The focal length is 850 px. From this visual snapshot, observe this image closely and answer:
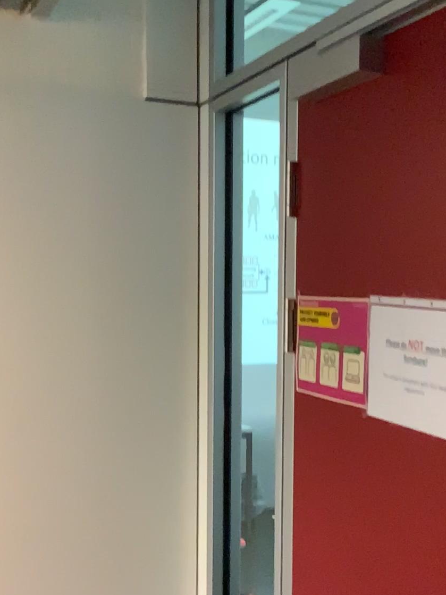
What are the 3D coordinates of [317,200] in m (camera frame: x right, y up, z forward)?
(0.20, 0.20, 1.79)

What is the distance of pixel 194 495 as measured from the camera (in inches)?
94.7

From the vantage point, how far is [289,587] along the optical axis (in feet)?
6.27

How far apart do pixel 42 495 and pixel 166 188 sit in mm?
902

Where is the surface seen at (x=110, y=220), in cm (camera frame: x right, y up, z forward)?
(-30, 21, 233)

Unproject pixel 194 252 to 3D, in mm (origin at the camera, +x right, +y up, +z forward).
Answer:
(-80, 125, 2389)

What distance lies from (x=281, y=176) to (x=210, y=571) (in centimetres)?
114

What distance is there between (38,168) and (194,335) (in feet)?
2.01

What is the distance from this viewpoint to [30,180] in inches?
88.5

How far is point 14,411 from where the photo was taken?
2.24 m

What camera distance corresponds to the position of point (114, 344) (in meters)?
2.35

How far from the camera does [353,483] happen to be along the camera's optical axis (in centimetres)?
164

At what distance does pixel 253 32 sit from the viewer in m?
2.55

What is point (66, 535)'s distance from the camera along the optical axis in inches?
90.4

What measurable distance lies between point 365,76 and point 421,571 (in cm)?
92

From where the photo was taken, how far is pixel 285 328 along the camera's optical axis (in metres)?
1.93
